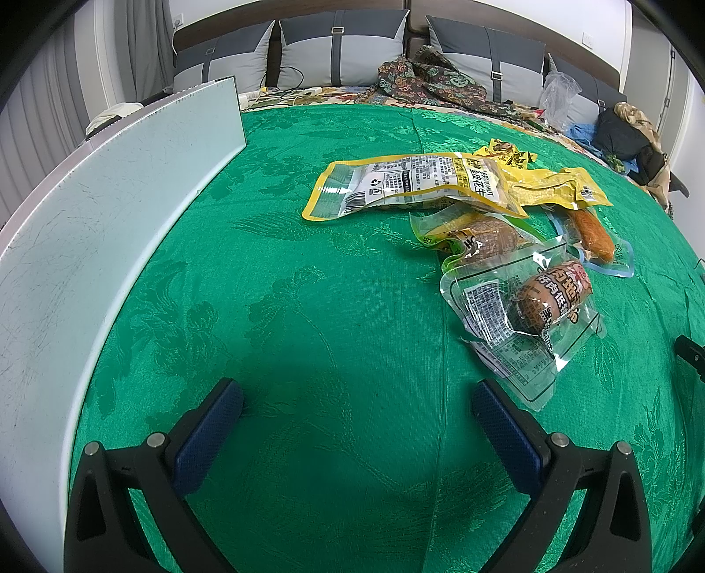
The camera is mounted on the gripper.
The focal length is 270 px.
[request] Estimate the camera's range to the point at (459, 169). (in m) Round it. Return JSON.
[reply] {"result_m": 0.17}
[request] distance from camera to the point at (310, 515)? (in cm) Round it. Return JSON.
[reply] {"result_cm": 8}
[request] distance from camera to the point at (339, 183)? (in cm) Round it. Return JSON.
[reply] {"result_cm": 19}
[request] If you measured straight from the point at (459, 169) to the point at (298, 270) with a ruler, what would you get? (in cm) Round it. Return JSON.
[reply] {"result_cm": 13}
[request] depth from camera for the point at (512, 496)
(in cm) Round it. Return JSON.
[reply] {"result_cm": 8}
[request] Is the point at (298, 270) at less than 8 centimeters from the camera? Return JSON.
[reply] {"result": false}
